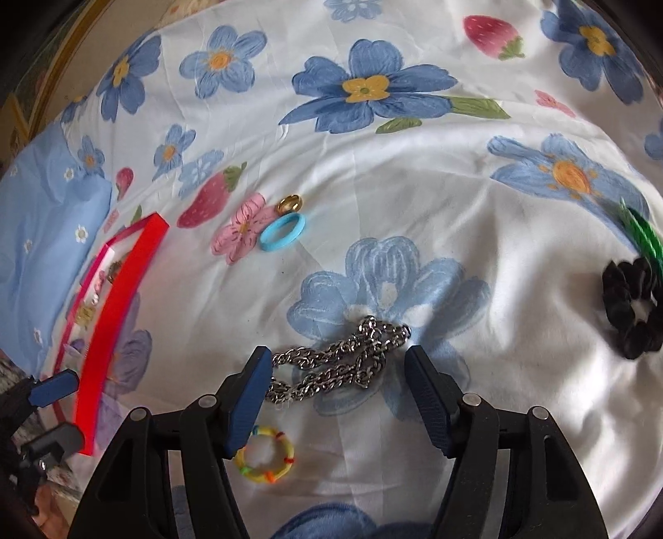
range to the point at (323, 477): 8.6 cm
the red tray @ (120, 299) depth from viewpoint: 19.3 cm
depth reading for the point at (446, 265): 13.4 cm
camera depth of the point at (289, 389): 12.3 cm
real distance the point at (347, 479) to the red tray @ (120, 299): 26.0 cm
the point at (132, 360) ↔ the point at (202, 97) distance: 49.1 cm
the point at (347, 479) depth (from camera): 8.3 cm
